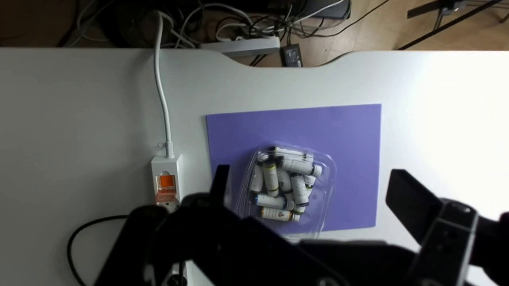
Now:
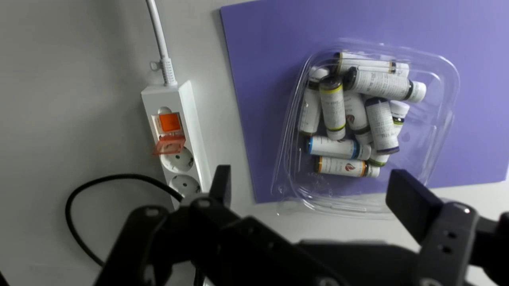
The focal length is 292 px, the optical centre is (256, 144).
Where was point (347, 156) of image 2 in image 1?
[279, 207]
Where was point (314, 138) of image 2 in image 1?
[259, 195]
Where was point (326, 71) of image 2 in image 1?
[267, 156]
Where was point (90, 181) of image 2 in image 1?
[94, 220]
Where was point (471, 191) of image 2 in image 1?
[356, 232]
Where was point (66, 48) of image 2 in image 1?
[100, 129]
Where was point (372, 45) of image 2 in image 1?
[294, 142]
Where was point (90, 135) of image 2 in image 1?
[103, 186]
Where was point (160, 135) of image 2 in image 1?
[159, 189]
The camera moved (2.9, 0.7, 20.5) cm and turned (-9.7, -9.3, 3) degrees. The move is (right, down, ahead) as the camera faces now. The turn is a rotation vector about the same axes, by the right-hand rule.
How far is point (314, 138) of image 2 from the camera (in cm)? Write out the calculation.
Same point in image 1: (259, 195)
Lens distortion: small
With the camera's turn undone = (259, 195) rotated by (9.7, 9.3, -3) degrees = (308, 144)
Shift in x = 308 - 314 = -6 px, too small to triangulate
Depth ≈ 34.9 cm
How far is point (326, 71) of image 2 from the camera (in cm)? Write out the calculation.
Same point in image 1: (267, 156)
Lens distortion: small
With the camera's turn undone = (267, 156) rotated by (9.7, 9.3, -3) degrees = (315, 104)
Shift in y = 104 - 71 = 33 px
Pixels from centre = 104 - 144 = -40 px
Depth = (focal length * move down - pixels from centre * move ahead) / shift = (292 * 0.7 - (-40) * 20.5) / 33 = (204.4 - (-820)) / 33 = 1024.4 / 33 = 31.0 cm
